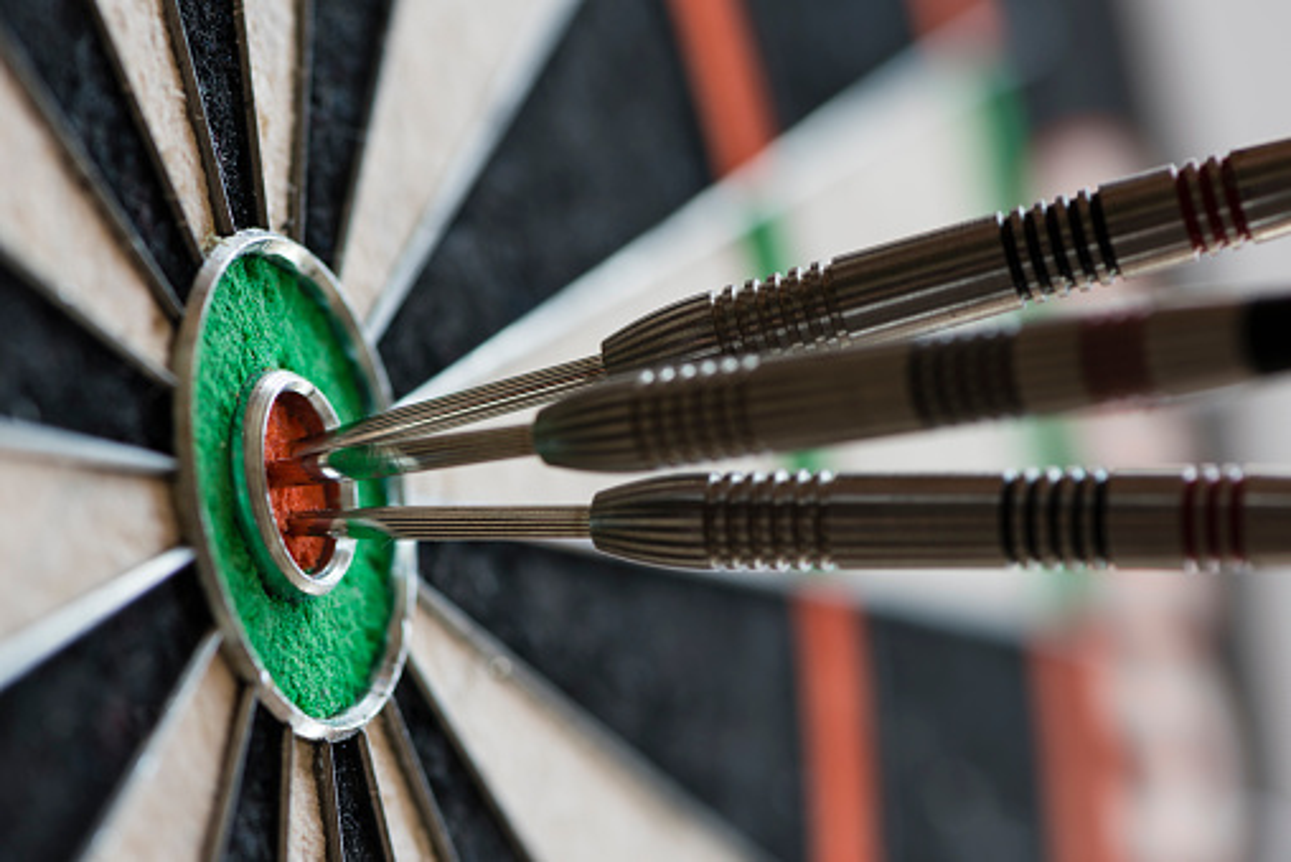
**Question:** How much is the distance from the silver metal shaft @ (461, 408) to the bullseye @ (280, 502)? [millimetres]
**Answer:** 14 mm

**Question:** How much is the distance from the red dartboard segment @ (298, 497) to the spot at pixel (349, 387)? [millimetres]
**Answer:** 13 mm

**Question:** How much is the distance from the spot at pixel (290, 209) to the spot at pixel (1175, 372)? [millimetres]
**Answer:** 68 mm

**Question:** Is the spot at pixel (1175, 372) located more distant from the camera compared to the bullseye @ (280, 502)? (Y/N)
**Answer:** N

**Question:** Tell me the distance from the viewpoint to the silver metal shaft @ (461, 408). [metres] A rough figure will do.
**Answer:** 0.16 m

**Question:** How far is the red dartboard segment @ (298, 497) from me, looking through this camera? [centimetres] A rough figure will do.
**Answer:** 16 cm

